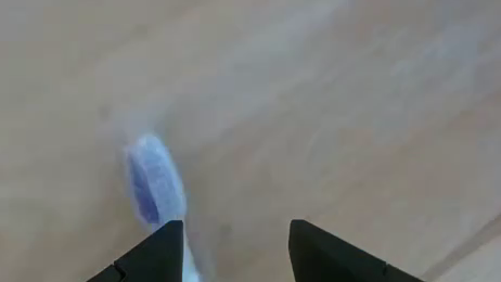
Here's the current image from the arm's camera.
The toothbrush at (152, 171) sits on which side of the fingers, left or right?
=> Left.
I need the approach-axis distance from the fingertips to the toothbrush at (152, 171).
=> 2.4 cm.
